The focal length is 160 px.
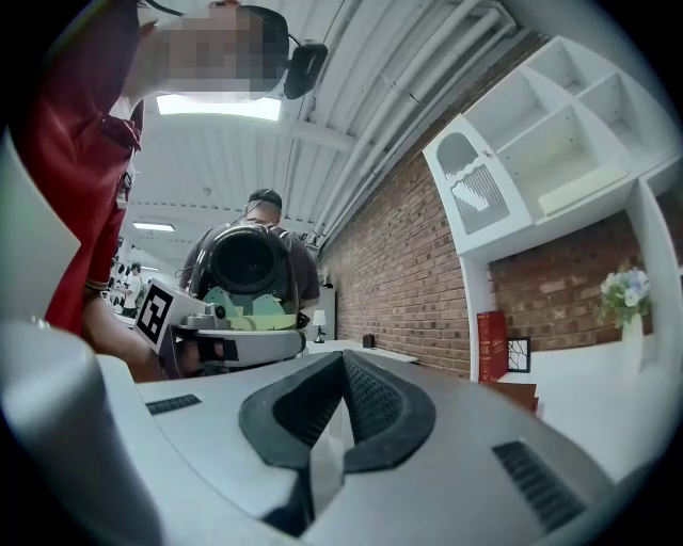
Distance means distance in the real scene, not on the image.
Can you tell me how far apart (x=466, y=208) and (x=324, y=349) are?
5.025ft

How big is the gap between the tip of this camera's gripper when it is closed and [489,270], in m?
0.948

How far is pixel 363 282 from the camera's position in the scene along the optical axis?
1905 millimetres

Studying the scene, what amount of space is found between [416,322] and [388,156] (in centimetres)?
155.9

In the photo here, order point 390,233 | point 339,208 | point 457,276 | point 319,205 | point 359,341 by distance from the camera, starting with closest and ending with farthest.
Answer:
point 457,276, point 390,233, point 359,341, point 339,208, point 319,205

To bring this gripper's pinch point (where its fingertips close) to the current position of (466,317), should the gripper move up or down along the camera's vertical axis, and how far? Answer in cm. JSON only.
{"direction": "down", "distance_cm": 20.8}

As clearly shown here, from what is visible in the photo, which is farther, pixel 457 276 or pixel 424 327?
pixel 424 327

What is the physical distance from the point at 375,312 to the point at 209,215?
11.211 ft

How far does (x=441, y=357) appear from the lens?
861 mm

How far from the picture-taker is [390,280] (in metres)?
1.455

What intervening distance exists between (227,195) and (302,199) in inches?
52.06

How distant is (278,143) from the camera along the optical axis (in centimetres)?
155.7

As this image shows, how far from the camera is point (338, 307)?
251.8 centimetres

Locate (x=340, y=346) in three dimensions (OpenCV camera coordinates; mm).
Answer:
(-17, 808, 1646)

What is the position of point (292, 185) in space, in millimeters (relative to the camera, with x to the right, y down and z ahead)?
(-769, -1335, 2277)

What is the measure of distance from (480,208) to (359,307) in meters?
1.632

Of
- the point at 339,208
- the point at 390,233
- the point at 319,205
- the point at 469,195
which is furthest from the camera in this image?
the point at 319,205

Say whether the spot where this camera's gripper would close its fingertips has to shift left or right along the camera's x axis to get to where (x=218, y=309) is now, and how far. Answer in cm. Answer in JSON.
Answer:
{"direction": "left", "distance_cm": 15.0}

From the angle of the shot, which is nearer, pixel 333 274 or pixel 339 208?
pixel 339 208

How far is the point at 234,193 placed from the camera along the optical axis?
226.7cm

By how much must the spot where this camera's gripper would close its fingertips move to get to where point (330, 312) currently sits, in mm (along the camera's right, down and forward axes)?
(-186, 606, 2376)

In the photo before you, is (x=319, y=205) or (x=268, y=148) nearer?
(x=268, y=148)

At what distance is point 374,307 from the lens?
1.644 metres

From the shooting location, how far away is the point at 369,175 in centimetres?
168.4

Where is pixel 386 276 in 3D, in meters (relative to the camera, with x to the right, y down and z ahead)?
(0.421, 0.054, 1.506)

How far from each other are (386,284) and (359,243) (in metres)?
0.814

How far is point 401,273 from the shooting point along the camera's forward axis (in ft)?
4.320
